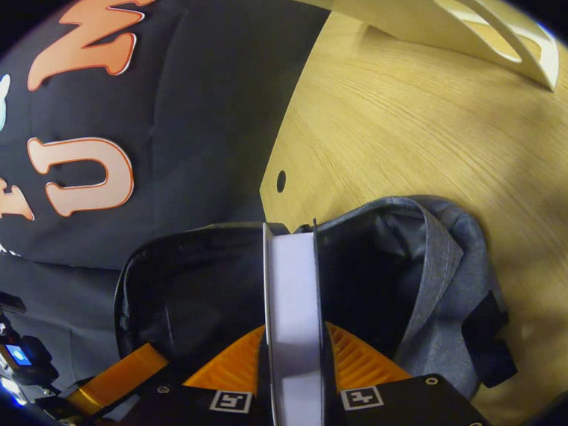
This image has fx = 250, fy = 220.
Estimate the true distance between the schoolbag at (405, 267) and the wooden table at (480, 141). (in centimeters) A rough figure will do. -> 15 centimetres
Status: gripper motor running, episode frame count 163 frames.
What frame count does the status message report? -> 163 frames
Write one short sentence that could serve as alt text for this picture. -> A gripper with orange fingers holds a flat, white-edged object over an open grey and black bag on a wooden table.
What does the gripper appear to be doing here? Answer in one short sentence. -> It seems to be putting a book-like object into a bag or taking it out.
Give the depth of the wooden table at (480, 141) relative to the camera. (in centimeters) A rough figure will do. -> 14 centimetres
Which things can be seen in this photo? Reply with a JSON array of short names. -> ["gripper with orange fingers", "book or box-like object with a white edge", "grey and black bag", "wooden table", "black cloth or sheet", "orange letters", "cream object with slots"]
